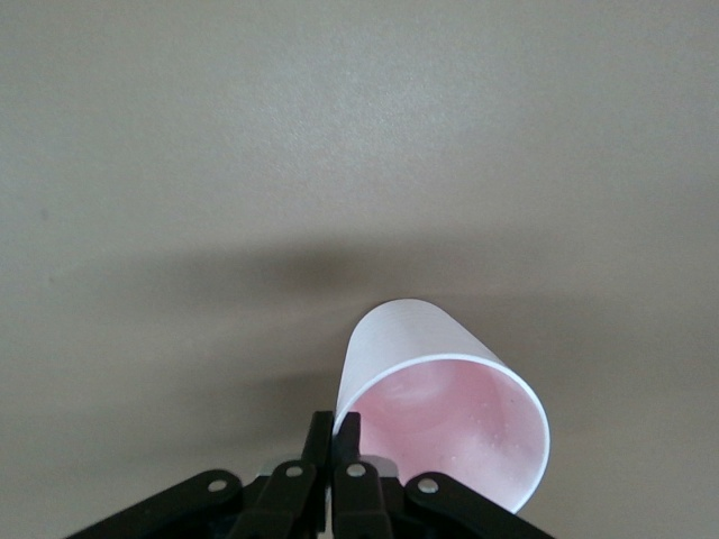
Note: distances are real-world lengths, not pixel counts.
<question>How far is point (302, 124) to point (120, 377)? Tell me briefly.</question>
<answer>As the crow flies, point (302, 124) to point (120, 377) is 15.5 cm.</answer>
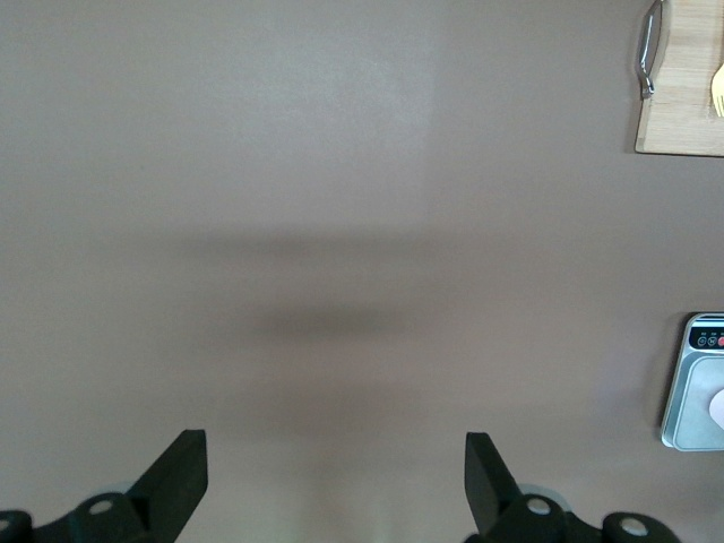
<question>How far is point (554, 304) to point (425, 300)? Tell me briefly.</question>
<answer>As the crow flies, point (554, 304) to point (425, 300) is 17.0 cm.</answer>
